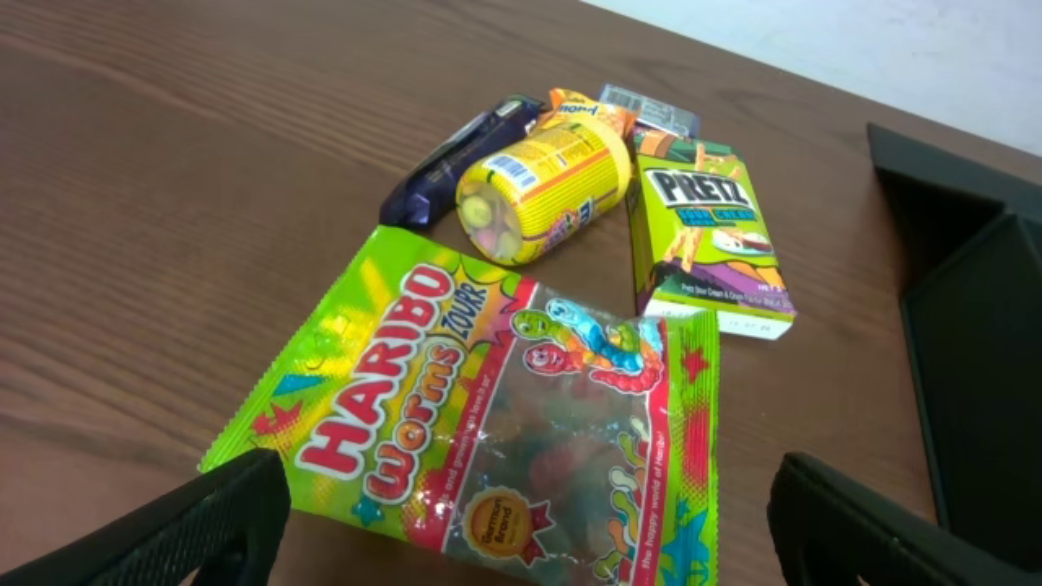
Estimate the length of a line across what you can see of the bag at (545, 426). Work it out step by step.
True span ≈ 18.4 cm
Edge pixels: (278, 356), (714, 471)
Span in the image = √((714 − 278)² + (471 − 356)²) = 451 px
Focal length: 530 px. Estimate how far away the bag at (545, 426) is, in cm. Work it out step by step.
Depth = focal length × true span / span in the image = 530 × 18.4 / 451 = 21.6 cm
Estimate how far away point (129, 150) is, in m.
0.29
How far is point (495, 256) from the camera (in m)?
0.28
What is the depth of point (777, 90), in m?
0.50
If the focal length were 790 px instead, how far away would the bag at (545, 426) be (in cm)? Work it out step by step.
Depth = focal length × true span / span in the image = 790 × 18.4 / 451 = 32.2 cm
